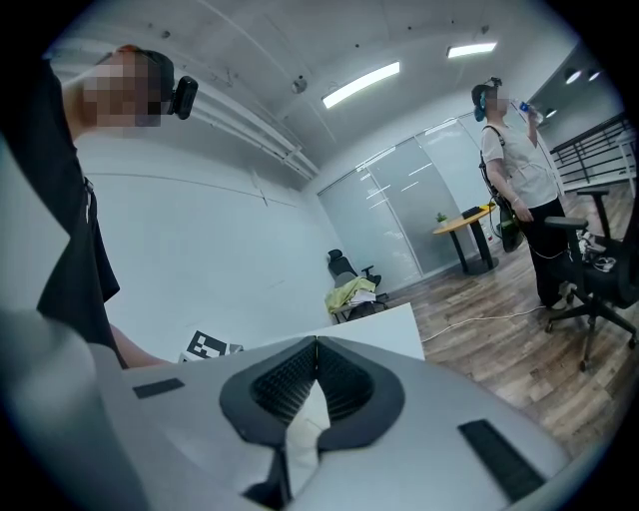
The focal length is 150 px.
<question>What's the depth to the surface at (369, 200), in m? A rough figure will do. Format: JSON</question>
<answer>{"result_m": 2.4}</answer>
<question>In terms of distance to the camera, which is greater: the surface at (330, 227) or the surface at (278, 211)? Format: JSON</question>
<answer>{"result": "surface at (330, 227)"}</answer>
<question>Is it more than 3 m from the camera to the surface at (440, 195)? Format: JSON</question>
<answer>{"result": false}</answer>
